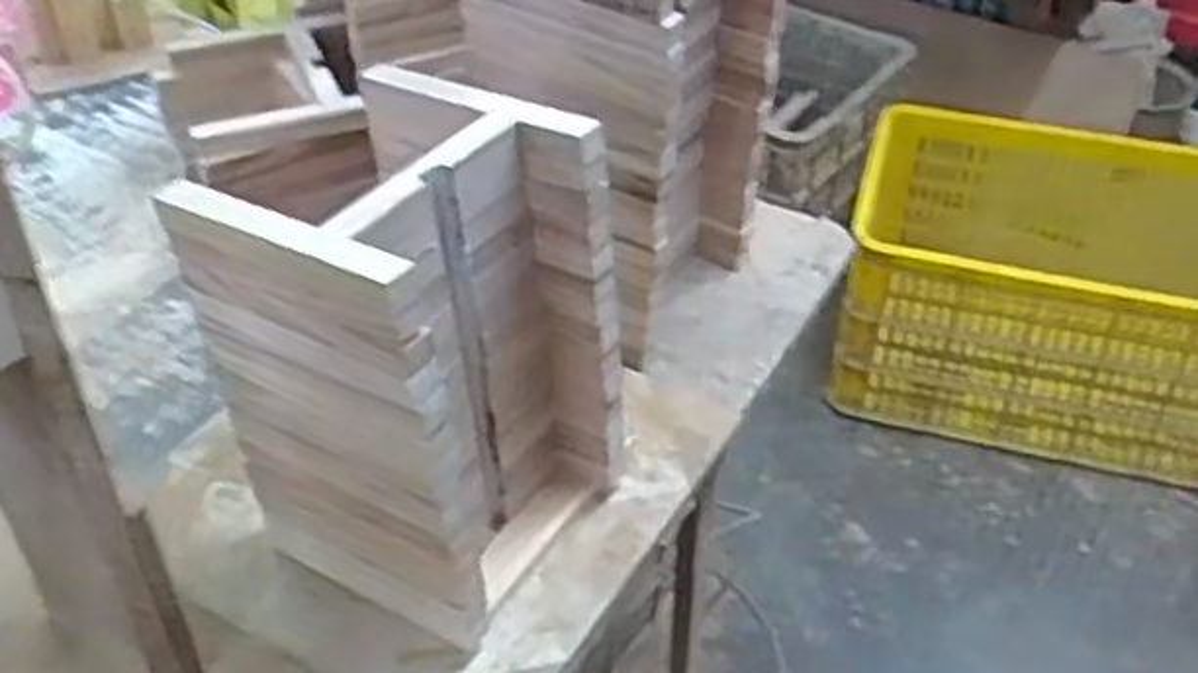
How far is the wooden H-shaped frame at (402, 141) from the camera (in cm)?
58.1
